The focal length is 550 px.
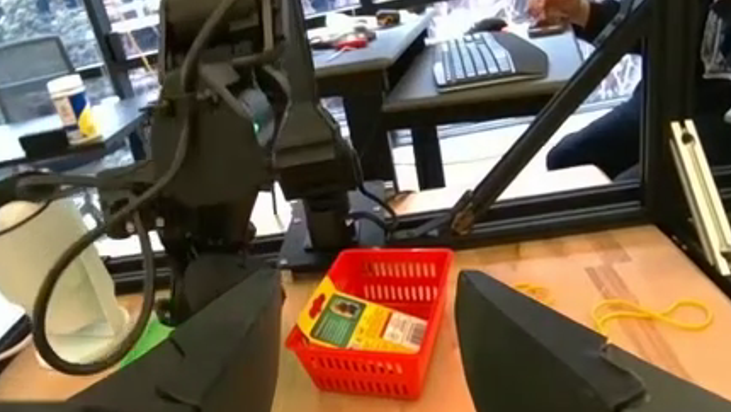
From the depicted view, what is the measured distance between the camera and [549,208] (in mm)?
652

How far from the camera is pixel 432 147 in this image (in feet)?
4.921

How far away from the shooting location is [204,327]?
77 mm

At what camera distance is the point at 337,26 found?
1.352 metres

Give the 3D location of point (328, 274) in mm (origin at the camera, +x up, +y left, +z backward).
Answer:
(-64, 36, -517)

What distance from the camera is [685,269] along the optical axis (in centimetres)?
53.8

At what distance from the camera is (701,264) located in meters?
0.546

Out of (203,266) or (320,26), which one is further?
(320,26)

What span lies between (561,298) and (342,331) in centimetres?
20.9

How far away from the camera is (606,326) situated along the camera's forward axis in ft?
1.588

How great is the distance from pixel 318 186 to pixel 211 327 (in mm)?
523

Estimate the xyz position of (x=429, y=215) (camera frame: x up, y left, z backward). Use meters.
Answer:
(-0.011, -0.075, -0.681)

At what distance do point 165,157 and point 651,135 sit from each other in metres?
0.483

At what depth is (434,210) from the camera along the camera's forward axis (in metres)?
0.692

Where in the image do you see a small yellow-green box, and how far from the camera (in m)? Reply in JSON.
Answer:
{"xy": [357, 320], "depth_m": 0.485}

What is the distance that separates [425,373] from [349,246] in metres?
0.210

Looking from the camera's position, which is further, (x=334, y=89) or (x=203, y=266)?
(x=334, y=89)

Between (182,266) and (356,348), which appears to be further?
(356,348)
